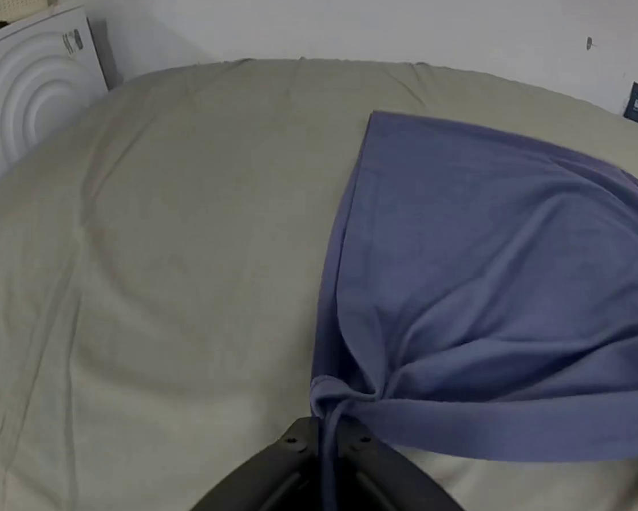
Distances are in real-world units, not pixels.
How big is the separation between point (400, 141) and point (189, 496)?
39.6cm

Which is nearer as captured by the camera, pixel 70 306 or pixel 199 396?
pixel 199 396

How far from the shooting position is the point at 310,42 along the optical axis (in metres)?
0.86

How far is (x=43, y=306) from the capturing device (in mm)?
232

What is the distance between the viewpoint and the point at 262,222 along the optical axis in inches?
11.34

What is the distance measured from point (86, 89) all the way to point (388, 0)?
96.8cm

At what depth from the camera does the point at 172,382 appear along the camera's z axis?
0.616ft

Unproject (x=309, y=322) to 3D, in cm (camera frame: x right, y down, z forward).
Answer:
(-0.6, 4.5, 21.6)

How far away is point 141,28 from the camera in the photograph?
86.2cm

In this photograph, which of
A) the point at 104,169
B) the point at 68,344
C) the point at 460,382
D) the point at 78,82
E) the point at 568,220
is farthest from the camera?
the point at 78,82

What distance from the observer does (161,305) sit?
0.757 feet

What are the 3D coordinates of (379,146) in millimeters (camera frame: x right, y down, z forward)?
(70, -128, 365)

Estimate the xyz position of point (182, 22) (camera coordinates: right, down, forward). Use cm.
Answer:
(-45.1, -78.0, 84.7)

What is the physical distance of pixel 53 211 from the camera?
0.34 meters

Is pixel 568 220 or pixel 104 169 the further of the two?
pixel 104 169

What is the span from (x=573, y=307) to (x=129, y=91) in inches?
38.73

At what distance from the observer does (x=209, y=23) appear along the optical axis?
0.85 metres

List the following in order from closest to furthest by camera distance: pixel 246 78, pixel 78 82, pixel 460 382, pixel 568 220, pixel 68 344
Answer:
pixel 460 382 < pixel 68 344 < pixel 568 220 < pixel 246 78 < pixel 78 82

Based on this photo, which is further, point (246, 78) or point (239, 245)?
point (246, 78)

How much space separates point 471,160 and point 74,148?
2.117 ft

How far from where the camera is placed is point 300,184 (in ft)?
1.07

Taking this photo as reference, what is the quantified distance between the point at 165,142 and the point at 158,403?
0.38 meters

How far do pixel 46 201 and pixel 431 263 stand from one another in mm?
498
